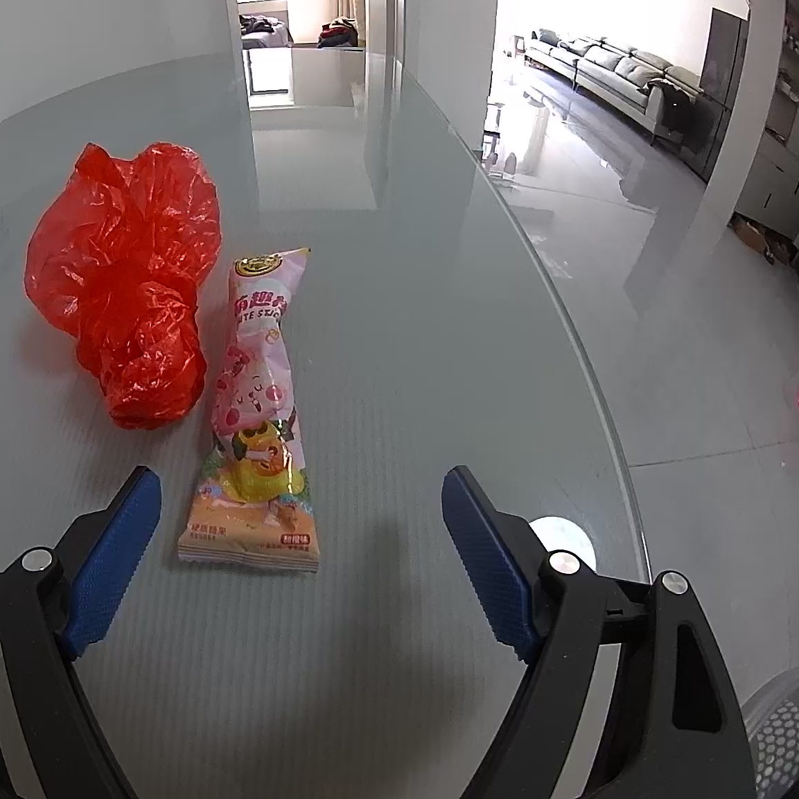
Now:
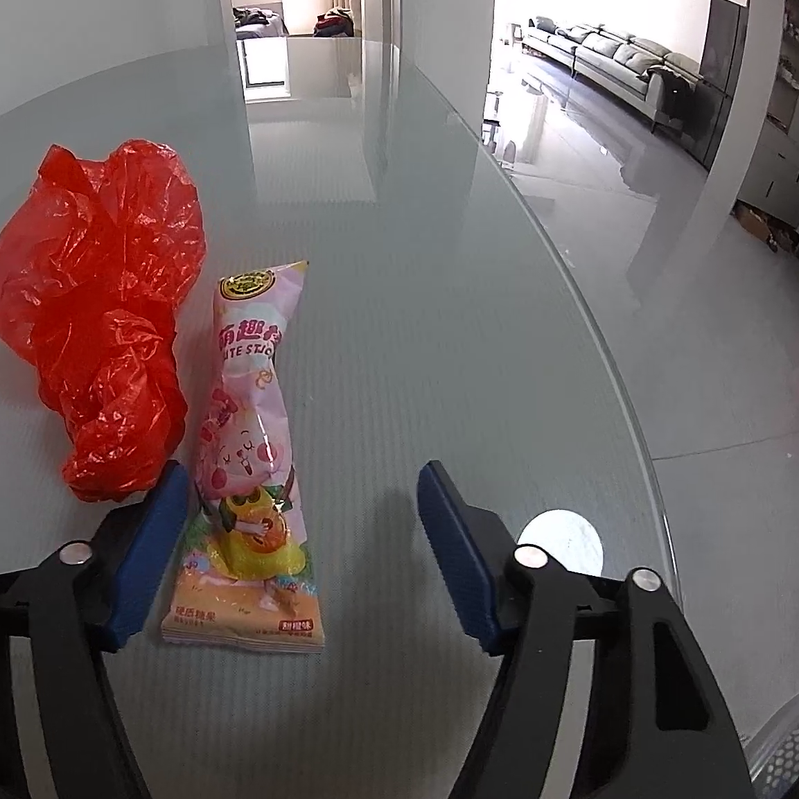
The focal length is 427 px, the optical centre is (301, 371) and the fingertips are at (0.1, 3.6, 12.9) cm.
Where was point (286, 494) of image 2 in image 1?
[288, 427]
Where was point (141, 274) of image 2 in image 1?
[167, 258]
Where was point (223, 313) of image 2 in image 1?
[238, 287]
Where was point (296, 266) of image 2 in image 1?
[299, 252]
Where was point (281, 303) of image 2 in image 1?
[287, 280]
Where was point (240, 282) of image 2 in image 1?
[253, 262]
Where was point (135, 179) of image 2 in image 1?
[161, 176]
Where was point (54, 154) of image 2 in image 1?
[90, 151]
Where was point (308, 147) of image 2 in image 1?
[310, 154]
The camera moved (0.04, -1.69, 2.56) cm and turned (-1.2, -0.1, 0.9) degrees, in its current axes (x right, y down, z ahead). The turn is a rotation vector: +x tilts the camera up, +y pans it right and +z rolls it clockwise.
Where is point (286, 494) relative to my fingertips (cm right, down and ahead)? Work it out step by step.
In image 1: (288, 427)
Lens distortion: small
Without the rotation = (288, 427) rotated by (1.2, 0.1, -0.9) degrees = (290, 418)
Shift in y = 418 - 494 = -76 px
Pixels from centre = 418 - 371 = 47 px
Depth = (focal length * move down - pixels from centre * move ahead) / shift = (427 * (-1.69) - 47 * 2.56) / (-76) = (-721.63 - 120.32) / (-76) = -841.95 / (-76) = 11.1 cm
Right of the camera = (x - centre x) * depth / focal length = (286 - 301) * 11.1 / 427 = -0.4 cm
Down from the camera = (y - centre y) * depth / focal length = (494 - 371) * 11.1 / 427 = 3.2 cm
From the fingertips = (right, down, depth) - fingertips = (-0.4, 3.2, 11.1) - (0.1, 3.6, 12.9) = (-0.5, -0.4, -1.8) cm
Between the fingers? yes
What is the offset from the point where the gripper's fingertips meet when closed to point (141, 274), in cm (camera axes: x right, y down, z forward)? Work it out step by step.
In image 1: (167, 258)
Lens distortion: too large to triangulate
Depth by eye ~ 13.9 cm
Right of the camera ~ -5.6 cm
Down from the camera ~ -3.4 cm
From the fingertips = (right, down, depth) - fingertips = (-5.6, -3.4, 13.9) - (0.1, 3.6, 12.9) = (-5.7, -7.0, 1.0) cm
Between the fingers? no
